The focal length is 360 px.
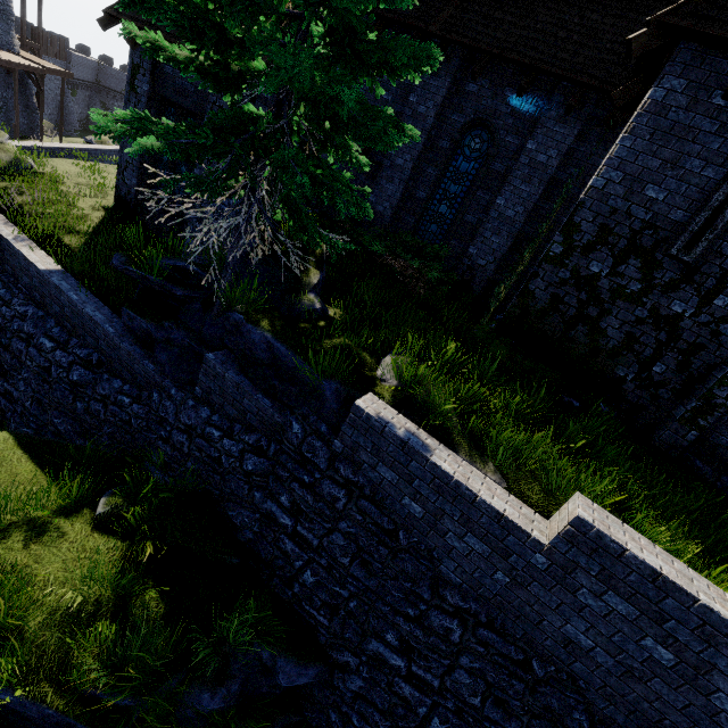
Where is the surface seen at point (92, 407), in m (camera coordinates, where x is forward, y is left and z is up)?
(8.23, 6.14, -0.99)

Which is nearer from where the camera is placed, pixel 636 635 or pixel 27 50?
pixel 636 635

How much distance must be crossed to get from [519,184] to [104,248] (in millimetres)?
11975

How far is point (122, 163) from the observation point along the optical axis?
13.4 metres

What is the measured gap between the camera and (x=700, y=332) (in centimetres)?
680

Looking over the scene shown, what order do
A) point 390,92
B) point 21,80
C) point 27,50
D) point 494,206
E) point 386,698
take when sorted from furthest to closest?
point 27,50
point 21,80
point 390,92
point 494,206
point 386,698

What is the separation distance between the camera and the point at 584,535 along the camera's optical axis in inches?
164

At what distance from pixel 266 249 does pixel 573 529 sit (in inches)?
266

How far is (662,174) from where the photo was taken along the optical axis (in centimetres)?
657

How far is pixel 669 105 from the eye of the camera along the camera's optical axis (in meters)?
6.34

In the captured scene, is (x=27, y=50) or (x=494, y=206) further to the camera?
(x=27, y=50)

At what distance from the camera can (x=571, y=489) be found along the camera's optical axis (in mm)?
5430

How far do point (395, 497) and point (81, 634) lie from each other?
4.52m

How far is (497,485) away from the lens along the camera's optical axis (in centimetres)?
505

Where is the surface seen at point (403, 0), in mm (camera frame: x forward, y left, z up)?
(5723, -617, 5714)

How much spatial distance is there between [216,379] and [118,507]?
102 inches

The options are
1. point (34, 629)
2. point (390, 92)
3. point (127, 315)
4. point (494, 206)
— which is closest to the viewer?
point (34, 629)

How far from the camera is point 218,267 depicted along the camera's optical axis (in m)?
8.71

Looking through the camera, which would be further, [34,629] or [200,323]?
[200,323]

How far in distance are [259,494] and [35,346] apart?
7.29m

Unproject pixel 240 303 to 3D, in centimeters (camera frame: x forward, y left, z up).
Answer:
(669, 227, 112)

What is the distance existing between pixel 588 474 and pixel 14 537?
27.6 ft

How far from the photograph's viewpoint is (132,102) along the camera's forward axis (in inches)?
489
